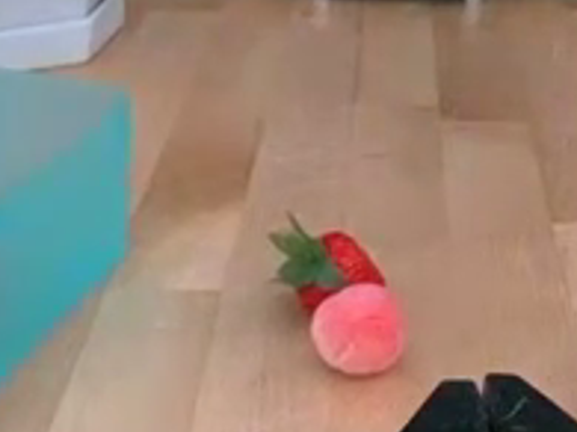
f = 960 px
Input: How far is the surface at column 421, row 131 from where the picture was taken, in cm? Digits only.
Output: 51.1
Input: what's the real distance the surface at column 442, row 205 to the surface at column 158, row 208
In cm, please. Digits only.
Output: 13.1
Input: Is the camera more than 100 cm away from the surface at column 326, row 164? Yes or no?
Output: No
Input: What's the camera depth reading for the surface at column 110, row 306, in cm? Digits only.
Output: 38.8
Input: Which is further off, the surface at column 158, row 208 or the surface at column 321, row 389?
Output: surface at column 158, row 208
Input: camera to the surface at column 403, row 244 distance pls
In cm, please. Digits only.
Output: 42.0
